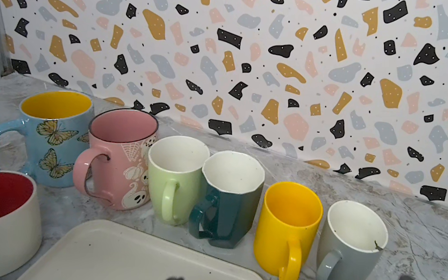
What's the distance from my viewpoint to pixel [275, 125]? Use inches. No need to be exact. Format: JSON Answer: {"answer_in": 26}
depth of pixel [217, 226]
Use inches. No need to be exact. Format: JSON Answer: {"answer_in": 16}
Pixel [340, 218] and pixel [75, 30]: which of them is farther from the lens? Format: JSON Answer: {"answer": "pixel [75, 30]"}
Could you work out the distance between pixel [75, 30] and pixel [340, 218]? Use inches. No need to be exact. Format: JSON Answer: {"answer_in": 26}
